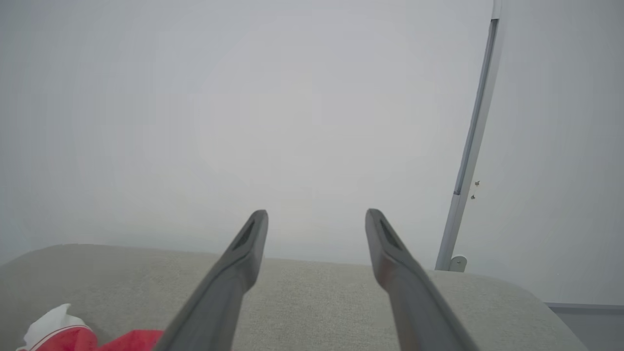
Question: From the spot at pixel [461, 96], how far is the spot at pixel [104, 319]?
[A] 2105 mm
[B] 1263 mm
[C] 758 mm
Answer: C

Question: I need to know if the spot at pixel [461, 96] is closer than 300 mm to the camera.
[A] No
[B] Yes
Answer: A

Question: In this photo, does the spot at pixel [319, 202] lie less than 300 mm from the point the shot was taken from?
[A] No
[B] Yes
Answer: A

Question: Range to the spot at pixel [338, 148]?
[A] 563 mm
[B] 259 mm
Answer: A

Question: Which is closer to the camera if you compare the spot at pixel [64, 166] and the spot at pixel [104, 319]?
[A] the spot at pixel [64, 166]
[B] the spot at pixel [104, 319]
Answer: B

